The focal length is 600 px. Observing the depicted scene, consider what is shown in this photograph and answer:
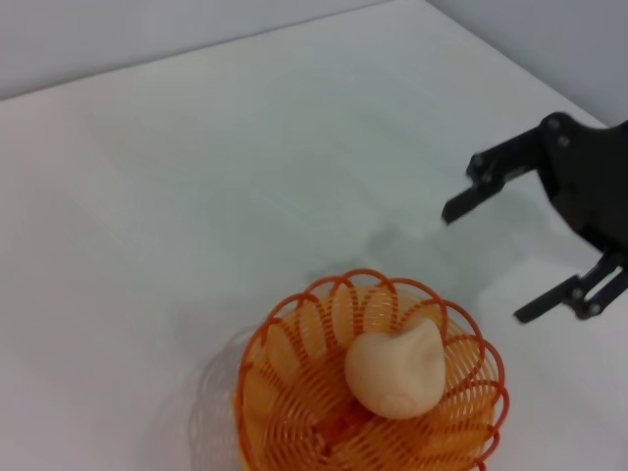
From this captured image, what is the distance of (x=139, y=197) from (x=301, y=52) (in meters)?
0.296

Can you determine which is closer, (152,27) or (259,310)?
(259,310)

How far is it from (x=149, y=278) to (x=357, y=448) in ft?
0.524

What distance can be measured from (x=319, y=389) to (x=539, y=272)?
262mm

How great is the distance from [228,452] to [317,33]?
493 millimetres

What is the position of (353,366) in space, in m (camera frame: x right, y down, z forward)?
(0.026, 0.072, 0.335)

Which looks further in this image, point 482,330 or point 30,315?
point 482,330

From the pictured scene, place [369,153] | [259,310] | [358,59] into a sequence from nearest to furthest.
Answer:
[259,310], [369,153], [358,59]

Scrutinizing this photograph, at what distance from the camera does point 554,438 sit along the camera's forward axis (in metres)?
0.400

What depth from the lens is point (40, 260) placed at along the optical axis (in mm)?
352

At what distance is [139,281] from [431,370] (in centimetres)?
18.0

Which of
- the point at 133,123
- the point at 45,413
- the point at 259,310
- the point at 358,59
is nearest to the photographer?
the point at 45,413

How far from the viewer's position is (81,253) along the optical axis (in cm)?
36.5

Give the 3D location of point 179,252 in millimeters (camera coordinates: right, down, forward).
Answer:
(-84, 10, 392)

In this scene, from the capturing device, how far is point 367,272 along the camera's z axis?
15.15 inches

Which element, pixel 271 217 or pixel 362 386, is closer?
pixel 362 386

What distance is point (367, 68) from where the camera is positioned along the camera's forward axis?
25.84 inches

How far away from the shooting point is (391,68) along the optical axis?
0.676m

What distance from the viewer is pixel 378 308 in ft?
1.252

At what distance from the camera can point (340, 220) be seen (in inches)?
18.55

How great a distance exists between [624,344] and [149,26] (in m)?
0.466

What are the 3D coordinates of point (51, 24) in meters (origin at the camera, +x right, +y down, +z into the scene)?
(-0.177, -0.148, 0.418)

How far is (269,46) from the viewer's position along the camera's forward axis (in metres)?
0.613
